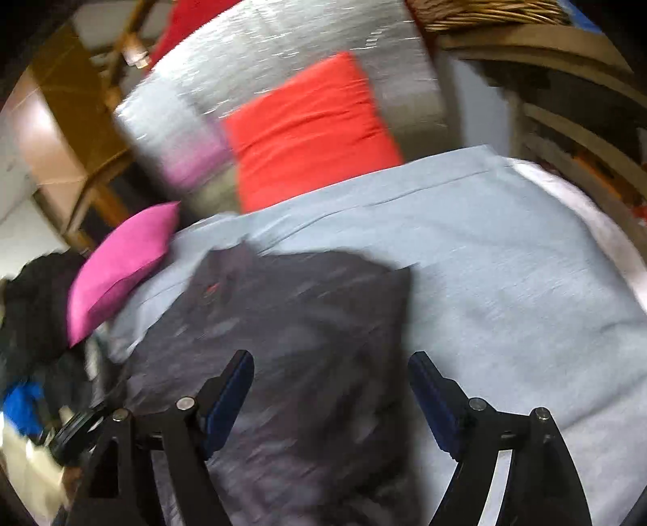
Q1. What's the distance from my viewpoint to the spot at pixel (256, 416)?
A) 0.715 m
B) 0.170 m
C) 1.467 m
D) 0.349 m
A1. B

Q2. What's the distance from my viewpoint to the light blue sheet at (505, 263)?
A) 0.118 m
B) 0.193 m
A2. B

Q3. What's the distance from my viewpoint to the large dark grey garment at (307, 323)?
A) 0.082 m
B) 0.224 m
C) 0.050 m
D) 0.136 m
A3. B

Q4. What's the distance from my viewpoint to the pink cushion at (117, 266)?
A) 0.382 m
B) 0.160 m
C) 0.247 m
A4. A

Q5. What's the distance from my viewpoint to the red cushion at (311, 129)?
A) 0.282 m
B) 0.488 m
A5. B

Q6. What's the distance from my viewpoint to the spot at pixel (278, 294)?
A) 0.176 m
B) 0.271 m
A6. B

